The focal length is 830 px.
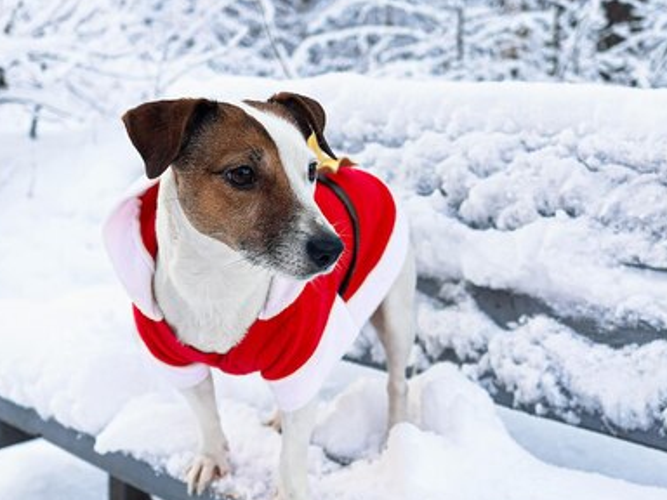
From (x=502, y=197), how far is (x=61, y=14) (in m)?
4.43

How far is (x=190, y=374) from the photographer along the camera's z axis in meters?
1.99

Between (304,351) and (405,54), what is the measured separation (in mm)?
4679

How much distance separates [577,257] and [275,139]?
0.82 meters

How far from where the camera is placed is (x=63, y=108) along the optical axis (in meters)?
5.80

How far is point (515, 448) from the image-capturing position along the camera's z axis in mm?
1980

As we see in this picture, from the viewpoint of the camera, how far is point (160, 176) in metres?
1.80

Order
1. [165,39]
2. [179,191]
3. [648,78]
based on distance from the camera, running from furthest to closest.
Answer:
[165,39] > [648,78] > [179,191]

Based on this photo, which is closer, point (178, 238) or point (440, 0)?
point (178, 238)

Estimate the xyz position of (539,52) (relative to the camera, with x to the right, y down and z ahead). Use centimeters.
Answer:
(124, -119, 507)

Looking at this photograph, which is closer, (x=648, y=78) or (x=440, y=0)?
(x=648, y=78)

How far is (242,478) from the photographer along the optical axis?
2022 mm

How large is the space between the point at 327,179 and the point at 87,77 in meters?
4.28

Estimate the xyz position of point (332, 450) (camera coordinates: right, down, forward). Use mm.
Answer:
(-4, 506, 2136)

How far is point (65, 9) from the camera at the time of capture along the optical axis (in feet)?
18.7

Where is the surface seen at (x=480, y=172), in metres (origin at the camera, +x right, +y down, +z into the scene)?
(0.39, -0.21, 2.25)

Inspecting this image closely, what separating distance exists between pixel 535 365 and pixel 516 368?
0.06 m

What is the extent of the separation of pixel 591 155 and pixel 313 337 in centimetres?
79

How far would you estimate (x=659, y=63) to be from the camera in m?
4.68

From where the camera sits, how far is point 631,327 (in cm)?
199

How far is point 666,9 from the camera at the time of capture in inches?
189

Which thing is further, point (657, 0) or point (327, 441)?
point (657, 0)

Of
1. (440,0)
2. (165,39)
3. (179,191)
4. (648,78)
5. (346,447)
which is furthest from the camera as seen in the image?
(165,39)
